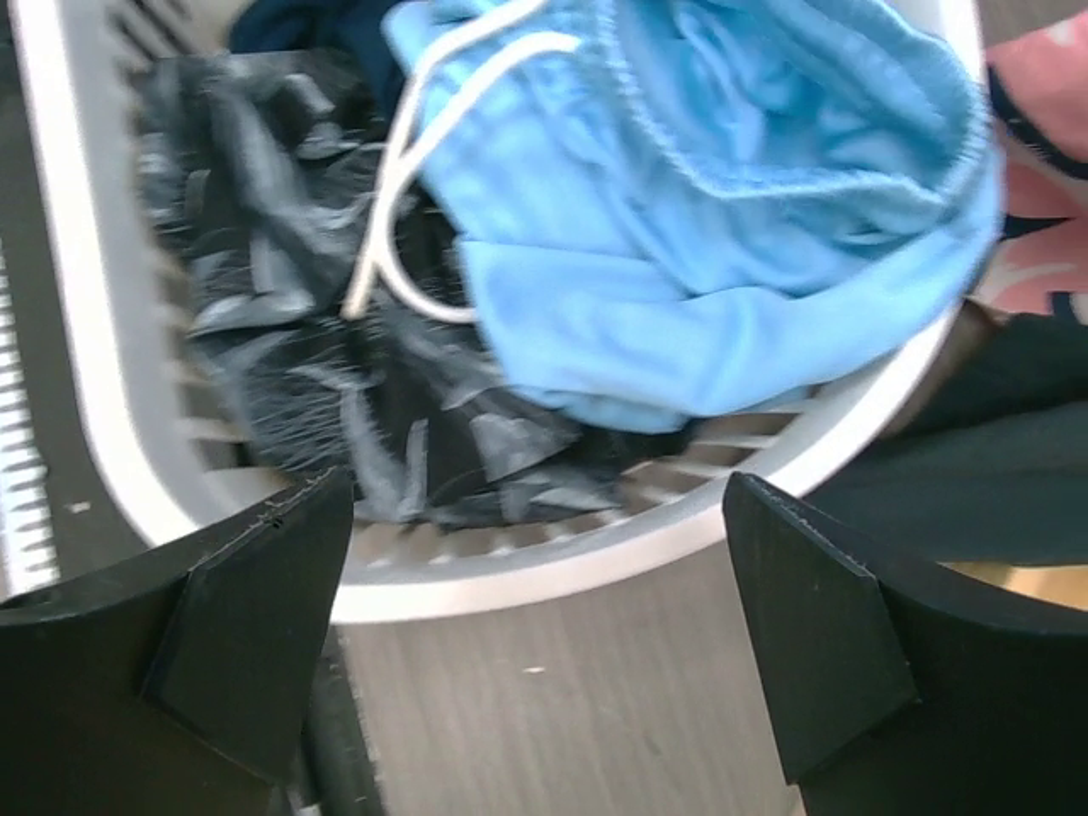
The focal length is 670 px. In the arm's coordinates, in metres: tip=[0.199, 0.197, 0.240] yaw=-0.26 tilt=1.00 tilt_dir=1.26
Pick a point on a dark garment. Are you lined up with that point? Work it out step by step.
Dark garment: pixel (973, 468)
Where the gripper would land if it went straight down: (516, 489)
Gap right in the picture ≈ 0.167 m
Gap up in the picture ≈ 0.008 m
Picture right, in the arm's axes = (cos(yaw), sin(yaw)) = (cos(-0.26), sin(-0.26)) = (0.966, -0.257)
Picture up, in the arm's axes = (-sin(yaw), cos(yaw)) = (0.257, 0.966)
Move = gap right · picture right + gap up · picture up = 0.167 · (0.966, -0.257) + 0.008 · (0.257, 0.966) = (0.163, -0.035) m
Goal = tip + move = (0.199, 0.197) + (0.163, -0.035) = (0.362, 0.162) m
Length of the move = √(0.163² + (-0.035)²) = 0.167 m
Lined up (within 0.02 m)? 0.167 ≥ 0.02, so no
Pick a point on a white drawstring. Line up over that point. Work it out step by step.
White drawstring: pixel (391, 187)
Where the gripper would land if it went straight down: (516, 489)
Gap right in the picture ≈ -0.056 m
Gap up in the picture ≈ 0.134 m
Picture right, in the arm's axes = (cos(yaw), sin(yaw)) = (cos(-0.26), sin(-0.26)) = (0.966, -0.257)
Picture up, in the arm's axes = (-sin(yaw), cos(yaw)) = (0.257, 0.966)
Move = gap right · picture right + gap up · picture up = -0.056 · (0.966, -0.257) + 0.134 · (0.257, 0.966) = (-0.020, 0.144) m
Goal = tip + move = (0.199, 0.197) + (-0.020, 0.144) = (0.179, 0.341) m
Length of the move = √((-0.020)² + 0.144²) = 0.145 m
Lined up already (within 0.02 m)? 0.145 ≥ 0.02, so no
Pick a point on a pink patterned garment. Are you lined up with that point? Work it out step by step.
Pink patterned garment: pixel (1037, 272)
Where the gripper would land if it went straight down: (516, 489)
Gap right in the picture ≈ 0.299 m
Gap up in the picture ≈ 0.124 m
Picture right, in the arm's axes = (cos(yaw), sin(yaw)) = (cos(-0.26), sin(-0.26)) = (0.966, -0.257)
Picture up, in the arm's axes = (-sin(yaw), cos(yaw)) = (0.257, 0.966)
Move = gap right · picture right + gap up · picture up = 0.299 · (0.966, -0.257) + 0.124 · (0.257, 0.966) = (0.321, 0.043) m
Goal = tip + move = (0.199, 0.197) + (0.321, 0.043) = (0.520, 0.240) m
Length of the move = √(0.321² + 0.043²) = 0.324 m
Lined up (within 0.02 m)? 0.324 ≥ 0.02, so no
